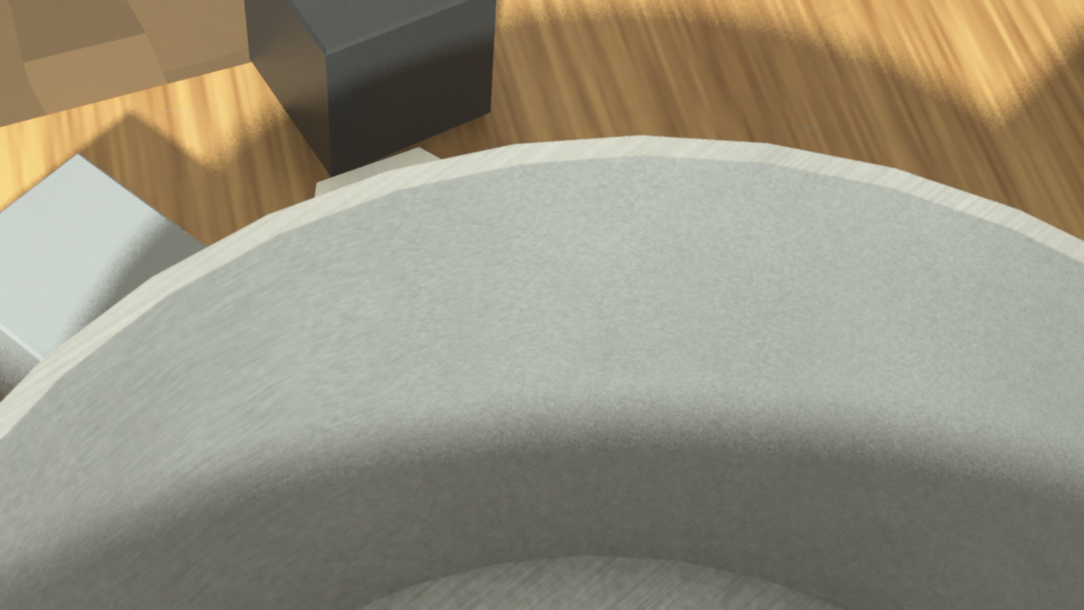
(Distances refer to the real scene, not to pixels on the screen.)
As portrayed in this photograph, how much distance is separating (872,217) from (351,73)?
0.121 metres

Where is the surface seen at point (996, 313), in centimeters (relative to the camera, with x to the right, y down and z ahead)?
(5.4, 0.1, 22.8)

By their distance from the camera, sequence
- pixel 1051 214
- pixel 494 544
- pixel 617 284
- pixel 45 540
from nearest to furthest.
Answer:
pixel 45 540 < pixel 617 284 < pixel 494 544 < pixel 1051 214

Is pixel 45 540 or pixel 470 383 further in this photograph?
pixel 470 383

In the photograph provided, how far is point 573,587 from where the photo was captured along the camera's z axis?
28.9 cm

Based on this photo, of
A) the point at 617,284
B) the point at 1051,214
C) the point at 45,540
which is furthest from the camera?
the point at 1051,214

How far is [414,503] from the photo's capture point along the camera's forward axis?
270mm

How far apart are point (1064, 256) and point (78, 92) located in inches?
7.71

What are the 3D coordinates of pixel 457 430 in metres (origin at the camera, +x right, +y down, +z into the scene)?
(-0.011, 0.017, 0.258)

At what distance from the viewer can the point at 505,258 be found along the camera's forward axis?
0.232 metres

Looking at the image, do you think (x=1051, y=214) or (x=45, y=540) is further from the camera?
(x=1051, y=214)

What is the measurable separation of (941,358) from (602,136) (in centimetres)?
12.2

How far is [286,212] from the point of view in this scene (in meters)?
0.213

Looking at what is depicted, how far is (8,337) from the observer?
11.00 inches

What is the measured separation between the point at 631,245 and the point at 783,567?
0.247 ft

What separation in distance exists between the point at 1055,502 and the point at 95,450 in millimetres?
120

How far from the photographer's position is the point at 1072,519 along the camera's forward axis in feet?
0.801

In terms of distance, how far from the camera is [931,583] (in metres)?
0.273

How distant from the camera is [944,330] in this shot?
234 millimetres

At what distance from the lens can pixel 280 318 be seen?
22.2cm

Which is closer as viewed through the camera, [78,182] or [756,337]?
[756,337]

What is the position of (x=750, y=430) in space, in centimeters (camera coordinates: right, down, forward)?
(2.9, 1.7, 26.2)

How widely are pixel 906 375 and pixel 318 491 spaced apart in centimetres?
7.8
